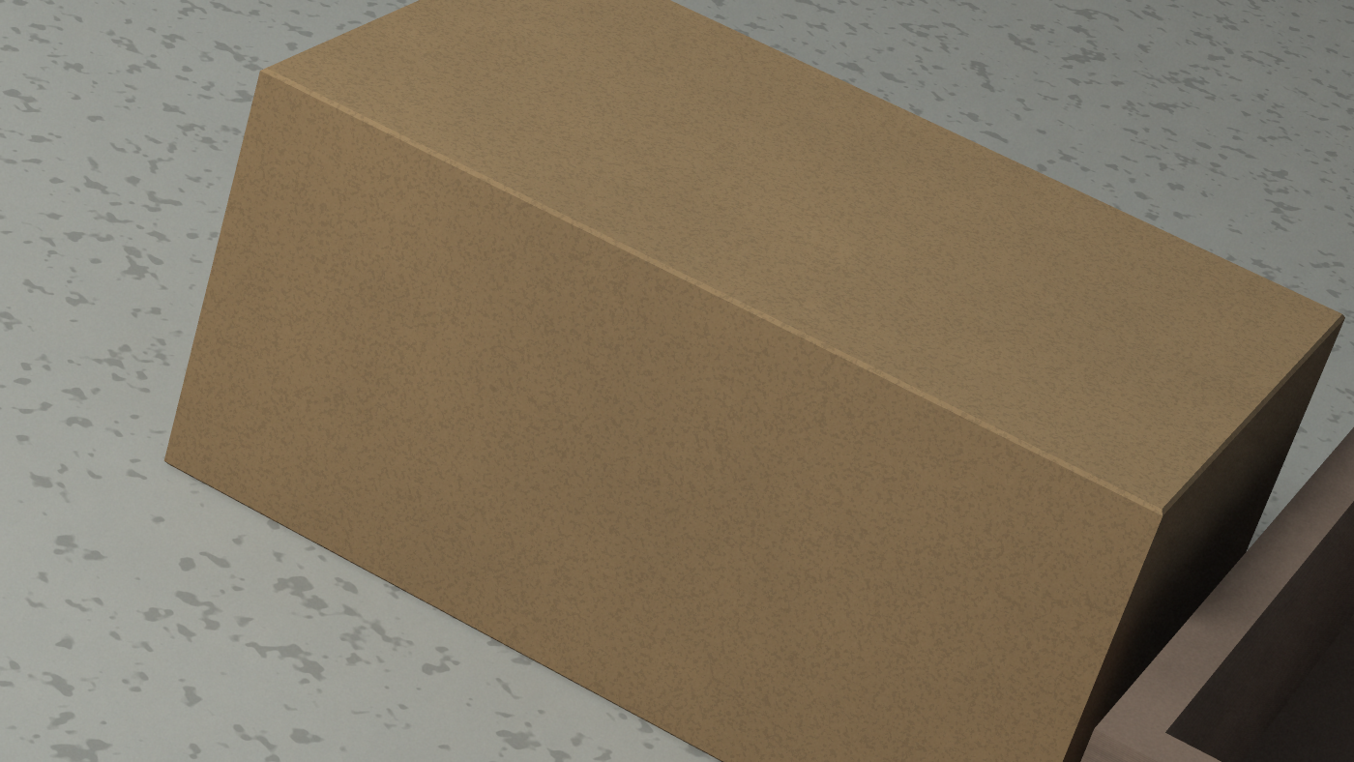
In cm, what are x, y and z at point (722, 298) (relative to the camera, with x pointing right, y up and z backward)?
(0.9, 1.6, -67.9)

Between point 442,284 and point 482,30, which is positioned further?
point 482,30

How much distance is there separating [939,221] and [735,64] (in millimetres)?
72

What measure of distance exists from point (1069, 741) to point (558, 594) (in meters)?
0.113

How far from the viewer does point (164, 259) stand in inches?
32.87

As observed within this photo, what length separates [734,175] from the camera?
0.729 m

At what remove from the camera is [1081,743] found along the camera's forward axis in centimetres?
69.0

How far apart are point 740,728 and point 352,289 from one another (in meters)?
0.121

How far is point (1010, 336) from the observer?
69.9 cm

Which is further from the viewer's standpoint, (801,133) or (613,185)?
(801,133)

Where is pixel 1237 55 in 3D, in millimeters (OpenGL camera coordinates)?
(190, 110, -1172)

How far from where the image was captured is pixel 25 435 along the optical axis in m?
0.749

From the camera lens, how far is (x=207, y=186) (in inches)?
34.44

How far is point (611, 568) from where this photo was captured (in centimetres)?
71.1

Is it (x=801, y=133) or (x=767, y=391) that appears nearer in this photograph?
(x=767, y=391)

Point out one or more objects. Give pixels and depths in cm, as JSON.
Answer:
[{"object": "box", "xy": [731, 382], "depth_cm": 68.4}]

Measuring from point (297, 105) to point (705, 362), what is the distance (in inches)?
4.00

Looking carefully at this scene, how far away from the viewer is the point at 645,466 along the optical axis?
0.699 meters
